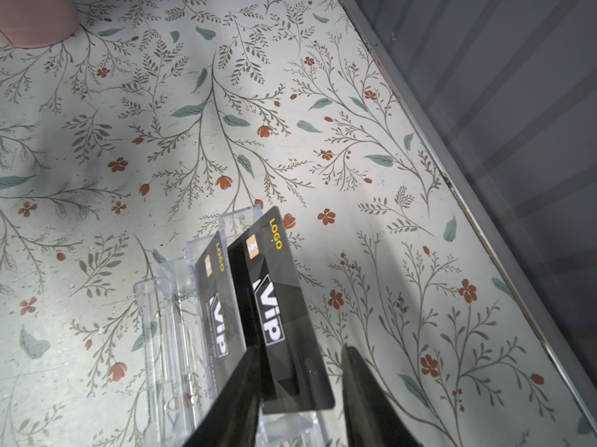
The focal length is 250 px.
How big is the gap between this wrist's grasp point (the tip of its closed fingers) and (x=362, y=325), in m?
0.133

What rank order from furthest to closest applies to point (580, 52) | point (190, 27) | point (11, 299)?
point (190, 27) > point (11, 299) > point (580, 52)

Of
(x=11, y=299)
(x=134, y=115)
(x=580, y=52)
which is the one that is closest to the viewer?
(x=580, y=52)

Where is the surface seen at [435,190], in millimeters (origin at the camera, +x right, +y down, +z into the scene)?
(150, -34, 270)

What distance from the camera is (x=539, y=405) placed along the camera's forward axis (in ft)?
0.657

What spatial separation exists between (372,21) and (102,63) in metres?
0.375

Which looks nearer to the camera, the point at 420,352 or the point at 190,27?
the point at 420,352

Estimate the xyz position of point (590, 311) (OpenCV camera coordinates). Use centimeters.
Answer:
(25.5, 7.2, 21.2)

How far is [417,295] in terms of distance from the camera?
22.7 centimetres

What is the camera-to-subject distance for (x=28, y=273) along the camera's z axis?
0.694 feet

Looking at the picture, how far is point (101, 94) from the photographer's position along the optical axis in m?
0.285

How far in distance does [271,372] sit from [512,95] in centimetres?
29.8

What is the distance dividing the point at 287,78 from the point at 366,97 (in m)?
0.103

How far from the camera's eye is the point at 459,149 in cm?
29.2

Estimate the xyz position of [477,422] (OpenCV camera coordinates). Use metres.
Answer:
(0.140, 0.145, 0.193)

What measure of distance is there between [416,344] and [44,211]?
34.7 centimetres

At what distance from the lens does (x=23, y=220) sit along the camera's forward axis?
0.227 meters

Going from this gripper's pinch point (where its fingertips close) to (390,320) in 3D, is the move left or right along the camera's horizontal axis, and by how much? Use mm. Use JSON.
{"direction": "right", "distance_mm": 77}

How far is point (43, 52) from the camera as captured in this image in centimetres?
30.2

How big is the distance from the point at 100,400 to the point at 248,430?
189 mm

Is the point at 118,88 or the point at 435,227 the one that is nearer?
the point at 435,227

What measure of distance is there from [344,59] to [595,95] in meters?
0.256

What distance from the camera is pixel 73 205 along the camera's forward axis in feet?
0.773

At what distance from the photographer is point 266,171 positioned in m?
0.264

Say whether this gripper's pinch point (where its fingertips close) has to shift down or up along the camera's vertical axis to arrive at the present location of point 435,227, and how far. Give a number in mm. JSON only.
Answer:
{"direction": "up", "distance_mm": 45}

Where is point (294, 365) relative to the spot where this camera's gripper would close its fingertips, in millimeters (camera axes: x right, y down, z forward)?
(-5, 3, 4)
